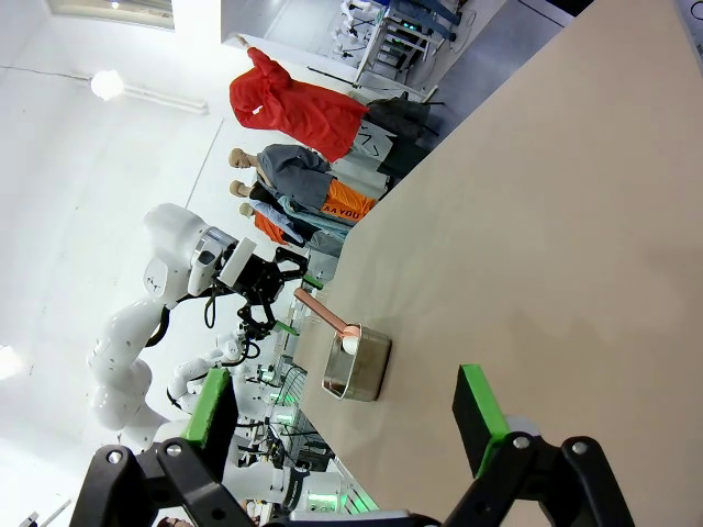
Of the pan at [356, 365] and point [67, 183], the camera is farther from point [67, 183].
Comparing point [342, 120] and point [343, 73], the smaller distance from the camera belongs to point [342, 120].
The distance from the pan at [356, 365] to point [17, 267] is 4.01 m.
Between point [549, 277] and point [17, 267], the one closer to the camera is point [549, 277].
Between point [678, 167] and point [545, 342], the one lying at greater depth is point [545, 342].
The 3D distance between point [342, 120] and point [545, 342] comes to 2.46 m.
